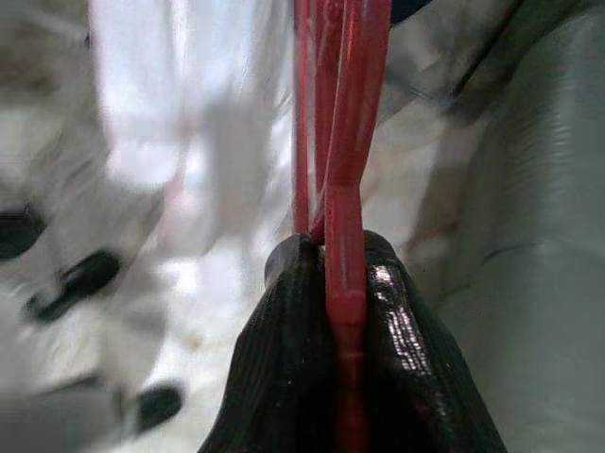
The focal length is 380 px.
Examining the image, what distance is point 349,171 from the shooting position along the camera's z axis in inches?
2.63

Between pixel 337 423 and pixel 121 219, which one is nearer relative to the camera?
pixel 337 423

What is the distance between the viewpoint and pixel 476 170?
85.9cm

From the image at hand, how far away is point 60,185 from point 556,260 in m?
0.953

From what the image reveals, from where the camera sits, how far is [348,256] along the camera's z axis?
0.213 ft

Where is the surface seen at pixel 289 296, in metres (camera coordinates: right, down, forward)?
(-0.002, 0.012, 0.063)

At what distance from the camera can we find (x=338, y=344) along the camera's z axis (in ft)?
0.205

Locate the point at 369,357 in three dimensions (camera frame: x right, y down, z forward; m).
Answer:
(0.010, 0.021, 0.061)

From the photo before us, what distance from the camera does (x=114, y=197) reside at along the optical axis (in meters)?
0.840

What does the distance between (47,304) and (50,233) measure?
17.4cm

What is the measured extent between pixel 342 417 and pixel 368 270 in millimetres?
24

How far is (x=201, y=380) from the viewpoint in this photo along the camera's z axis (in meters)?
0.733

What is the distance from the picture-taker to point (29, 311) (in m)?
0.679

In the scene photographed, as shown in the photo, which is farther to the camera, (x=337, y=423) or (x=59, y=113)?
(x=59, y=113)

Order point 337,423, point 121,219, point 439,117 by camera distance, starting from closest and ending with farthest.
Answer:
point 337,423 < point 121,219 < point 439,117

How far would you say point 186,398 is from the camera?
0.717 meters

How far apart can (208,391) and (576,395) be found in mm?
587

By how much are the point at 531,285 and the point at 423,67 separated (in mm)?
858

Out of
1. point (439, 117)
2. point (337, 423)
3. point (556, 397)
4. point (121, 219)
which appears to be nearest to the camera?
point (337, 423)

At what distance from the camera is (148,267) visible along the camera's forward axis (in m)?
0.788

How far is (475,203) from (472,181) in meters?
0.090

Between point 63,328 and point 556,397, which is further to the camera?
point 63,328

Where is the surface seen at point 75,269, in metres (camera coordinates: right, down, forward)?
(-0.433, 0.078, 0.716)
